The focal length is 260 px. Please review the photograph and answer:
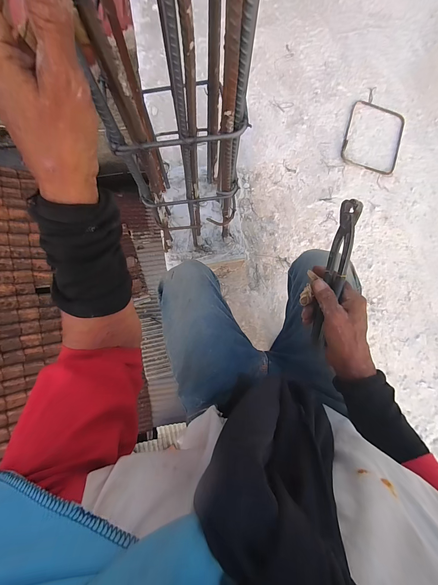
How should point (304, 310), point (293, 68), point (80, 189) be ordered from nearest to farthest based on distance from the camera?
point (80, 189) → point (304, 310) → point (293, 68)

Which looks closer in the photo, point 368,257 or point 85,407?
point 85,407

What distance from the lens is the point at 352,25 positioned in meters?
0.916

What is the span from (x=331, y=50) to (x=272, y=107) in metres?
0.305

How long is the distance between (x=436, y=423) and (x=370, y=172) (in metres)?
0.806

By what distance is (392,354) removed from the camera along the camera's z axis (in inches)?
31.73

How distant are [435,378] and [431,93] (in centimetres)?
96.0

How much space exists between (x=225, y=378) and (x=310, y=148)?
2.590ft

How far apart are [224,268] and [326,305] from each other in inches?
18.67

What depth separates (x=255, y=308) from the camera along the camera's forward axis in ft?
2.661

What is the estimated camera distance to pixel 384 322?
0.812 m

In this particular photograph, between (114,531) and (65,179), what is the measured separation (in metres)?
0.230

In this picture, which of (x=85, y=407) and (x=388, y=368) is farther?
(x=388, y=368)

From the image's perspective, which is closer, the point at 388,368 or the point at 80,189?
the point at 80,189

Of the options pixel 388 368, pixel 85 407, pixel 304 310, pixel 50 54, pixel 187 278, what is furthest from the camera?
pixel 388 368

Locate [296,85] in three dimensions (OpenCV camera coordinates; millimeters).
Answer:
(264, -703, 892)

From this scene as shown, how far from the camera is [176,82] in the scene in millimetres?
237

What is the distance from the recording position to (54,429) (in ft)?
0.735

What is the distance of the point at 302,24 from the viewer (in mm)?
916

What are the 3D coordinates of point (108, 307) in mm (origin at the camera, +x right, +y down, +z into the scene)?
(-118, 16, 279)

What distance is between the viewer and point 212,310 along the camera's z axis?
1.798ft

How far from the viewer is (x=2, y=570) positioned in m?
0.141

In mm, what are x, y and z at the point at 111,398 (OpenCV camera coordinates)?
(-109, 107, 266)
